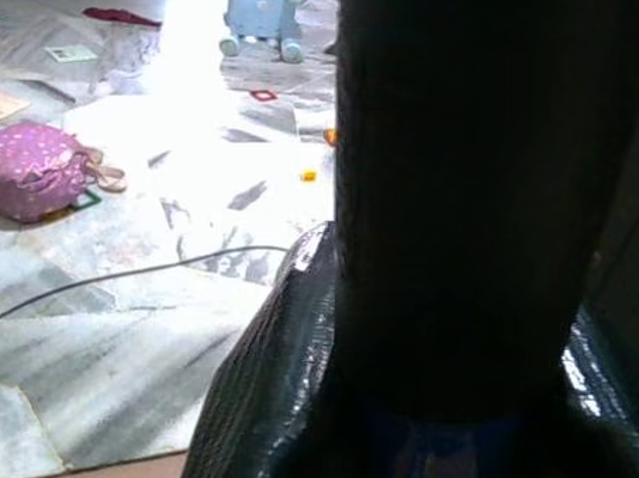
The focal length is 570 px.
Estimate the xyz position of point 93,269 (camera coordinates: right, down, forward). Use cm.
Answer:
(-44.7, 5.8, 118.8)

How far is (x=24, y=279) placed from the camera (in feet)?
3.752

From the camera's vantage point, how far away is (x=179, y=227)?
1326 millimetres

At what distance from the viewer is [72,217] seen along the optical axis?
130.1 cm

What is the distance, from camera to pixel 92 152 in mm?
1377

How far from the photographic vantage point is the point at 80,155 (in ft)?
4.357

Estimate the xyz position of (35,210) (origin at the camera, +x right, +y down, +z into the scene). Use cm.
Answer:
(-58.4, -6.2, 123.7)

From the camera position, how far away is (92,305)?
1113 millimetres

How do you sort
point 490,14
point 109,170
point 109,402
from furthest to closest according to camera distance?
point 109,170
point 109,402
point 490,14

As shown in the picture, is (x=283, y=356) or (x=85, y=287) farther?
(x=85, y=287)

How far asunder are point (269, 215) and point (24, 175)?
1.702 ft

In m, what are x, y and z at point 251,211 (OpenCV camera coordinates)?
(-0.163, -0.068, 1.408)

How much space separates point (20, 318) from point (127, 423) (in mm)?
302

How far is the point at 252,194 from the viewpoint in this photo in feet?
4.794

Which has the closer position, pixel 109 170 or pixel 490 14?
pixel 490 14

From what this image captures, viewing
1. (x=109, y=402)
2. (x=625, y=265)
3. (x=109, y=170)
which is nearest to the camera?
(x=625, y=265)

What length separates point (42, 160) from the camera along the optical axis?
1.234 m

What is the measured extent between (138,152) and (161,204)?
239 mm

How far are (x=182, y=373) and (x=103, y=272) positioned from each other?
30.0 centimetres

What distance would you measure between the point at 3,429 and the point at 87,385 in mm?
124

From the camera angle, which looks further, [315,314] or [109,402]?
[109,402]

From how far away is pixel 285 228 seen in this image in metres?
1.372

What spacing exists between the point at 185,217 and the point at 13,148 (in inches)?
14.76
